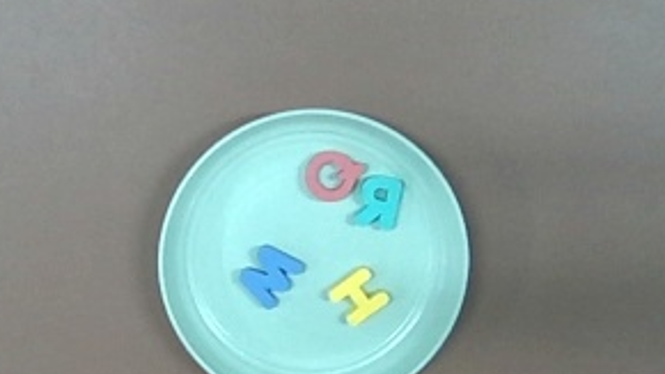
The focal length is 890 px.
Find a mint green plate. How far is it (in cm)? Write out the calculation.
Pixel: (296, 356)
Edges: (205, 368), (421, 153)
Apparent size = sqrt((421 - 205)**2 + (368 - 153)**2) = 305 px
Actual size ~ 19.7 cm
Distance from the camera = focal length * actual size / apparent size = 890 * 19.7 / 305 = 57.5 cm
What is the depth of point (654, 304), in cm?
59.7
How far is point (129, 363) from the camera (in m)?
0.618
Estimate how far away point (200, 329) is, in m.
0.594
